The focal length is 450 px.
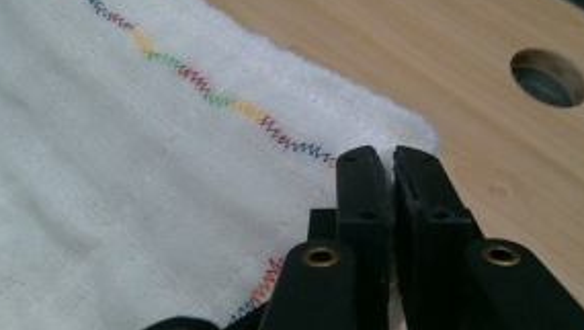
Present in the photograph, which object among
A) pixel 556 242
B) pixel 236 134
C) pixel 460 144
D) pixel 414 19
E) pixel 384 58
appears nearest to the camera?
pixel 236 134

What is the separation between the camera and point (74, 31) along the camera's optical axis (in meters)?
0.172

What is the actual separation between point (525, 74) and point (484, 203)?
0.112 meters

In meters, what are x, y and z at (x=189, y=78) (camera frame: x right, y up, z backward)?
(-0.031, 0.027, -0.141)

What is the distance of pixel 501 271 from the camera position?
0.200 feet

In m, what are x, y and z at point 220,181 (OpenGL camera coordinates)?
(-0.019, -0.004, -0.126)

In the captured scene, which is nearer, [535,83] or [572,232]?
[572,232]

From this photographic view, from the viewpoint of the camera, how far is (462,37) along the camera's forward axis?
268 mm

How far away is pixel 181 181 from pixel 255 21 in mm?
157

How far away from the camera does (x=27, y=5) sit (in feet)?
0.598

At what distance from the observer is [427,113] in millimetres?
234

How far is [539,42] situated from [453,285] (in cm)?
26.2

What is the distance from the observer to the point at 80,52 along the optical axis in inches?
6.69

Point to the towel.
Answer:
(68, 160)

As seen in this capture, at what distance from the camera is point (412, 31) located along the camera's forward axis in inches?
10.56

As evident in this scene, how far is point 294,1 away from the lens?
0.909ft

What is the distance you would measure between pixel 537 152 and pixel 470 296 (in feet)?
0.632

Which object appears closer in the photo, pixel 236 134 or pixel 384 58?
pixel 236 134
